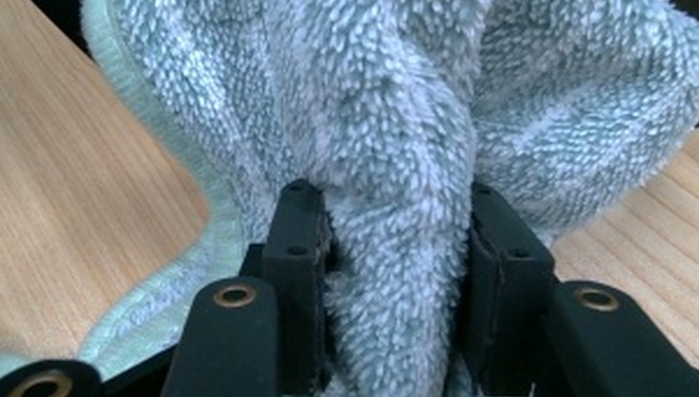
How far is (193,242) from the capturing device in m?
0.136

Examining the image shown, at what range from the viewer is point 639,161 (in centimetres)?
9.0

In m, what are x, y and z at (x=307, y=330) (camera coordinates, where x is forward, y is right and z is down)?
(0.074, -0.006, 0.019)

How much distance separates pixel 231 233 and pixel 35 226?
72 mm

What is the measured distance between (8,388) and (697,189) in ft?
0.555

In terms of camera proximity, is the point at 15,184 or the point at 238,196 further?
the point at 15,184

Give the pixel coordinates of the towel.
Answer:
(409, 63)

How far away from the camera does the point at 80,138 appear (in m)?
0.156

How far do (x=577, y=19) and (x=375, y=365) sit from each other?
0.064 m

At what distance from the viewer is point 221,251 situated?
0.109 metres

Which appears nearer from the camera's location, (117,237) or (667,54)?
(667,54)

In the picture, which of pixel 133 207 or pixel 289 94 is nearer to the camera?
pixel 289 94

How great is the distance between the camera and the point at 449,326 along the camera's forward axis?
8.4 cm

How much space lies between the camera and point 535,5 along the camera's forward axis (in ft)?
0.268

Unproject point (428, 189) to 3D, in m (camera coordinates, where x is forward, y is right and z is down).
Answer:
(0.079, 0.012, -0.001)

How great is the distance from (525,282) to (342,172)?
0.106 ft

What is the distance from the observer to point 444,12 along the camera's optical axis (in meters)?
0.077

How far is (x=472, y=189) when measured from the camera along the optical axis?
94 millimetres
